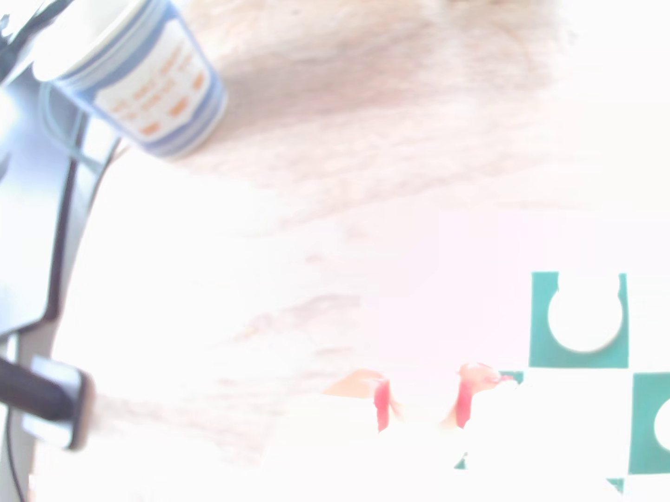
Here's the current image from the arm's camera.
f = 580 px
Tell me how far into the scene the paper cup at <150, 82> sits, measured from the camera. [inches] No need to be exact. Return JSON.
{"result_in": 10}
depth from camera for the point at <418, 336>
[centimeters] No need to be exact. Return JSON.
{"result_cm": 21}
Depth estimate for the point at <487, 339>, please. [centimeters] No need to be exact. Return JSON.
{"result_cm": 20}
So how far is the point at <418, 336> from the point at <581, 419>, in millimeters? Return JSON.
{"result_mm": 68}
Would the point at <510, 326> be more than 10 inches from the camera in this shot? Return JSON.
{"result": false}
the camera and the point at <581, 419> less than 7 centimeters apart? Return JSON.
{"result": false}
